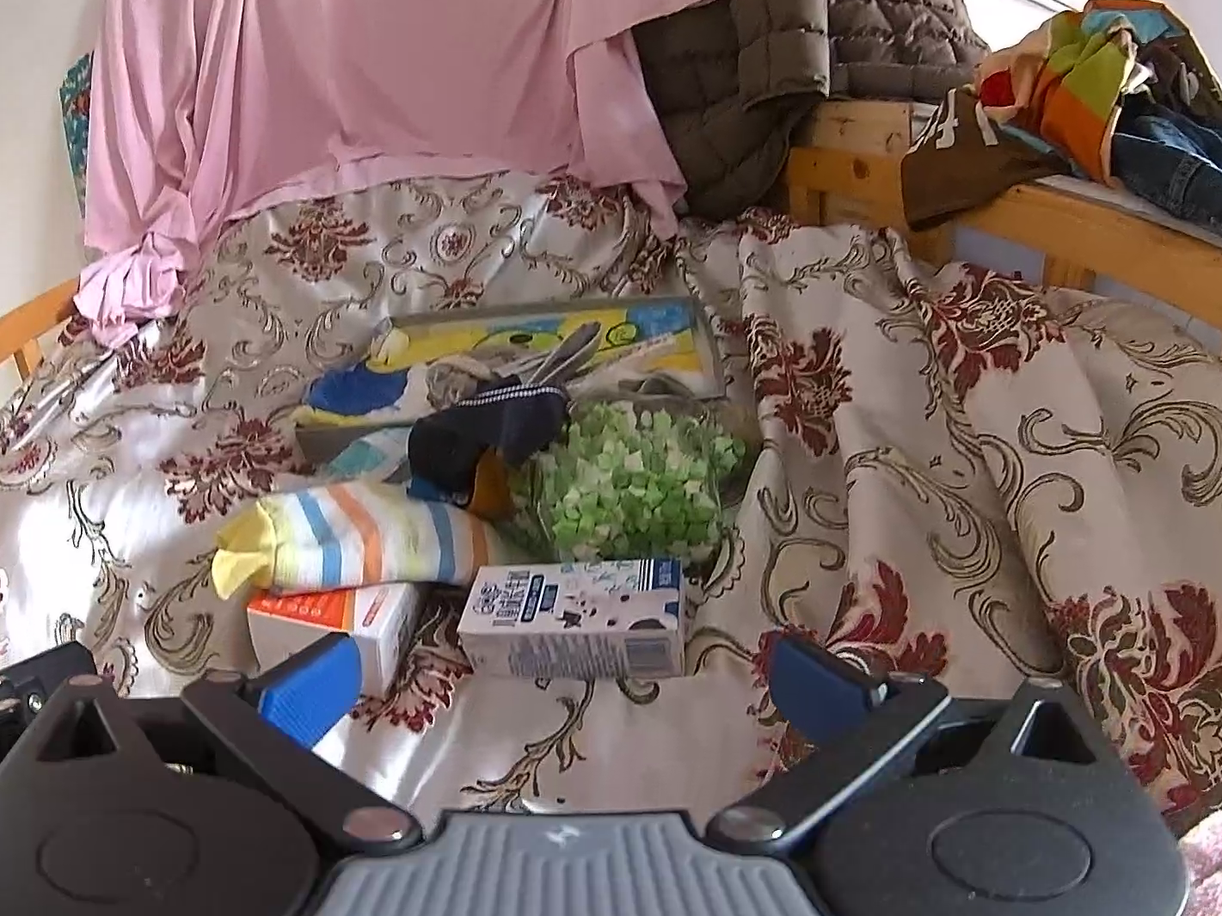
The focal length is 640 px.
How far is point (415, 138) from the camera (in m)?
1.02
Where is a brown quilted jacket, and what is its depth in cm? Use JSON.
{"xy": [860, 5], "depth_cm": 66.5}
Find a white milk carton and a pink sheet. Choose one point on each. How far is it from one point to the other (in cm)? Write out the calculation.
White milk carton: pixel (611, 618), depth ≈ 30.5 cm
Pink sheet: pixel (291, 44), depth ≈ 90.3 cm
Difference in the image plane ≈ 103.6 cm
Depth difference = 90.3 - 30.5 = 59.8 cm
Straight-line distance = sqrt(difference in the image plane^2 + depth difference^2) = sqrt(103.6^2 + 59.8^2) = 119.6 cm
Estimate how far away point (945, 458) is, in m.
0.36
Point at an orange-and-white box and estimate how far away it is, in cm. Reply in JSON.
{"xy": [377, 618], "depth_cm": 30.7}
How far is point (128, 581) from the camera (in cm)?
37.3
